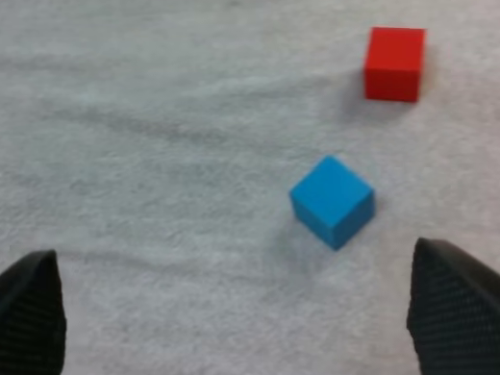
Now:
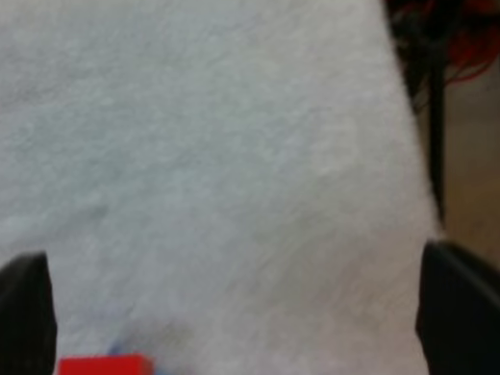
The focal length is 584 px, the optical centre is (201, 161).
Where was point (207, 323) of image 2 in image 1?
[395, 171]
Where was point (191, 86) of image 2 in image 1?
[412, 1]
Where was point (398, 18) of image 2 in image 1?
out of view
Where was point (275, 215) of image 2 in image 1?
[470, 103]
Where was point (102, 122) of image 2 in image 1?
[332, 20]
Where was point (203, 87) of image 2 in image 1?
[422, 2]
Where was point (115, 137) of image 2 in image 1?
[341, 31]
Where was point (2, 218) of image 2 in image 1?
[243, 77]
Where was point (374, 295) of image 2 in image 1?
out of view
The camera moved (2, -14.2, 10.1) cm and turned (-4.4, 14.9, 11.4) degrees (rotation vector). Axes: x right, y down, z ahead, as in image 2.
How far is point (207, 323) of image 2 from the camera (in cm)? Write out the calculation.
In image 1: (395, 171)
Lens distortion: small
Corrected for the turn = (395, 171) rotated by (4.4, -14.9, -11.4) degrees = (232, 105)
Parallax in y = 105 - 323 = -218 px
Pixels from centre = 105 - 161 = -56 px
Depth = (focal length * move down - pixels from centre * move ahead) / parallax = (584 * (-14.2) - (-56) * 10.1) / (-218) = (-8292.8 - (-565.6)) / (-218) = -7727.2 / (-218) = 35.4 cm
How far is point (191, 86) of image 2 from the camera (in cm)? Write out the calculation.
In image 1: (412, 1)
Lens distortion: small
Corrected for the turn = (412, 1) rotated by (4.4, -14.9, -11.4) degrees = (217, -62)
Parallax in y = -62 - 86 = -148 px
Pixels from centre = -62 - 161 = -223 px
Depth = (focal length * move down - pixels from centre * move ahead) / parallax = (584 * (-14.2) - (-223) * 10.1) / (-148) = (-8292.8 - (-2252.3)) / (-148) = -6040.5 / (-148) = 40.8 cm
